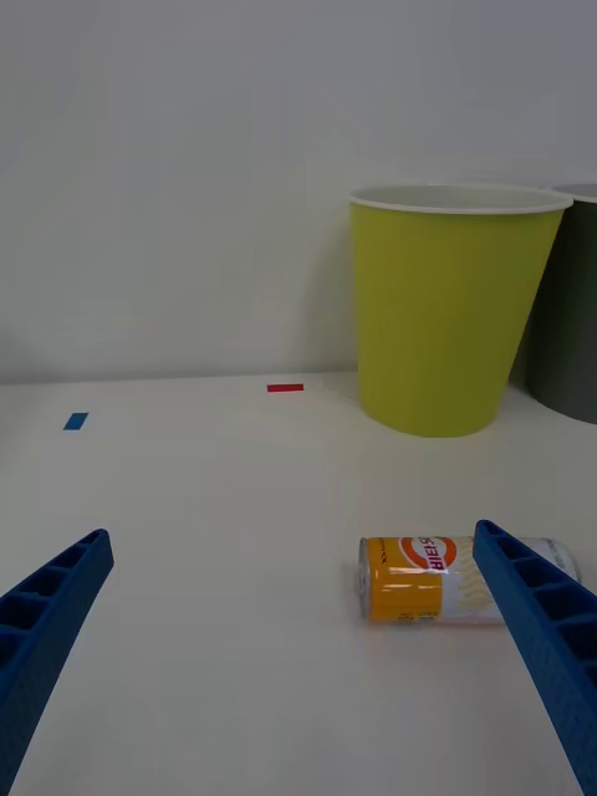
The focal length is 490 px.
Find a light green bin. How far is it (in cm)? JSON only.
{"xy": [447, 310], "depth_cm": 43.2}
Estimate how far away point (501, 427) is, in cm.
52.8
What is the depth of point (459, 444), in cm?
50.1
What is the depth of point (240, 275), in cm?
59.3
